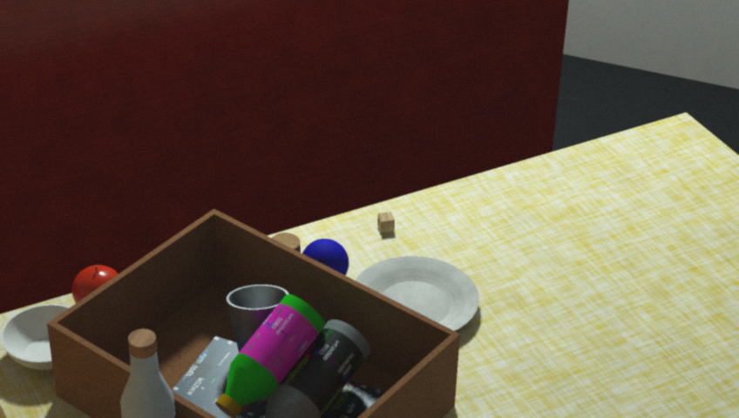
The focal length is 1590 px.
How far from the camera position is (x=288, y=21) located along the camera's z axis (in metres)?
2.531

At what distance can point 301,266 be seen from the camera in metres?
2.039

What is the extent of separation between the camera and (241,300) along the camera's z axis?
2.013m

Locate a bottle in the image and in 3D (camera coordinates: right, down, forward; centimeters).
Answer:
(270, 353), at (-11.6, 17.1, 186.9)

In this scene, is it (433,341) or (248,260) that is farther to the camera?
(248,260)

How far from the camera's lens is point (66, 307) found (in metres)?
2.070

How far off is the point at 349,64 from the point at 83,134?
1.520 feet

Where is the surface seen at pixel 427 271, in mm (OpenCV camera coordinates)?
(80, 86, 2190)

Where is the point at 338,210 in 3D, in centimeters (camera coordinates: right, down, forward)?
(-5.5, 0.2, 281.1)

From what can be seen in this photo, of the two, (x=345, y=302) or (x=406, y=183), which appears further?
(x=406, y=183)

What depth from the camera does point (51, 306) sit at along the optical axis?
6.803 feet

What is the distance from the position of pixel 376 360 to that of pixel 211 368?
0.212 meters

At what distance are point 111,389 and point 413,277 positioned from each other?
0.484 m

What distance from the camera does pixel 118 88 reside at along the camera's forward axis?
2.448 meters

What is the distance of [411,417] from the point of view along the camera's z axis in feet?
6.238

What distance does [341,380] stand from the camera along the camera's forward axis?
6.240 ft

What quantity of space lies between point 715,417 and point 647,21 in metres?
2.384

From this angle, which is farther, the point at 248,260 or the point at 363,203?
the point at 363,203
